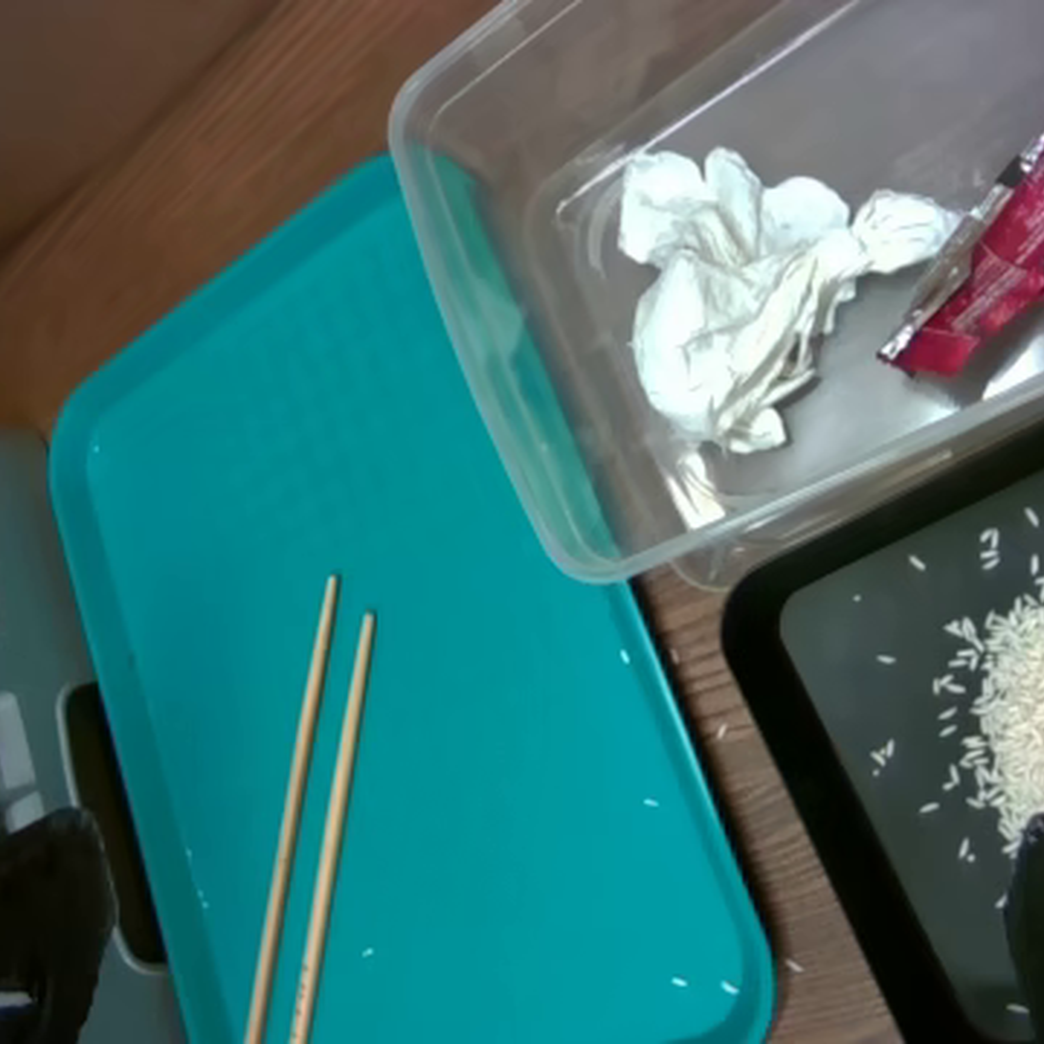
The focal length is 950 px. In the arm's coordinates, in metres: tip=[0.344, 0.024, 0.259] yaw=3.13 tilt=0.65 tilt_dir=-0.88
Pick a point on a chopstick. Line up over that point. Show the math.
Chopstick: at (326, 613)
Going straight down, the gripper lands at: (888, 653)
Error right in the picture ≈ -0.254 m
Error up in the picture ≈ 0.006 m
Picture right, in the arm's axes = (cos(yaw), sin(yaw)) = (cos(3.13), sin(3.13)) = (-1.000, 0.012)
Picture up, in the arm's axes = (-sin(yaw), cos(yaw)) = (-0.012, -1.000)
Move = error right · picture right + error up · picture up = -0.254 · (-1.000, 0.012) + 0.006 · (-0.012, -1.000) = (0.254, -0.009) m
Goal = tip + move = (0.344, 0.024) + (0.254, -0.009) = (0.598, 0.015) m
Length of the move = √(0.254² + (-0.009)²) = 0.254 m
Lined up before moving (within 0.02 m)? 0.254 ≥ 0.02, so no
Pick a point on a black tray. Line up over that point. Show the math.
Black tray: at (836, 607)
Going straight down, the gripper lands at: (888, 653)
Error right in the picture ≈ -0.018 m
Error up in the picture ≈ 0.016 m
Picture right, in the arm's axes = (cos(yaw), sin(yaw)) = (cos(3.13), sin(3.13)) = (-1.000, 0.012)
Picture up, in the arm's axes = (-sin(yaw), cos(yaw)) = (-0.012, -1.000)
Move = error right · picture right + error up · picture up = -0.018 · (-1.000, 0.012) + 0.016 · (-0.012, -1.000) = (0.018, -0.016) m
Goal = tip + move = (0.344, 0.024) + (0.018, -0.016) = (0.362, 0.008) m
Length of the move = √(0.018² + (-0.016)²) = 0.024 m
Lined up before moving (within 0.02 m)? 0.024 ≥ 0.02, so no
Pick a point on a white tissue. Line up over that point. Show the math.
White tissue: at (758, 250)
Going straight down, the gripper lands at: (888, 653)
Error right in the picture ≈ -0.043 m
Error up in the picture ≈ 0.146 m
Picture right, in the arm's axes = (cos(yaw), sin(yaw)) = (cos(3.13), sin(3.13)) = (-1.000, 0.012)
Picture up, in the arm's axes = (-sin(yaw), cos(yaw)) = (-0.012, -1.000)
Move = error right · picture right + error up · picture up = -0.043 · (-1.000, 0.012) + 0.146 · (-0.012, -1.000) = (0.041, -0.147) m
Goal = tip + move = (0.344, 0.024) + (0.041, -0.147) = (0.385, -0.123) m
Length of the move = √(0.041² + (-0.147)²) = 0.153 m
Lined up before moving (within 0.02 m)? 0.153 ≥ 0.02, so no
